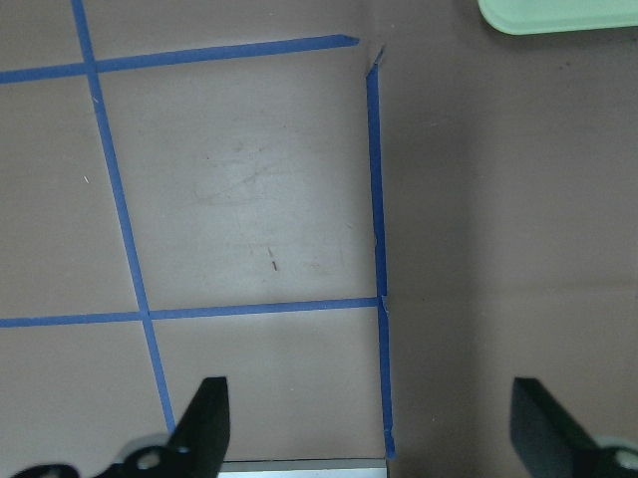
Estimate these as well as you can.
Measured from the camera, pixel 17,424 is 0.530 meters away.
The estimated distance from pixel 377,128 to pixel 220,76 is 0.142 meters.
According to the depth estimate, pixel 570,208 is 0.423 meters from the camera.
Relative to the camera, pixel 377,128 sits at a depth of 0.409 meters.
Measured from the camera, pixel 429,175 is 0.420 meters away.
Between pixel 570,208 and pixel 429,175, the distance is 0.133 meters.
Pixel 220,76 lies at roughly 0.399 meters from the camera.
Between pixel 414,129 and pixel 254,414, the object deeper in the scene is pixel 254,414.
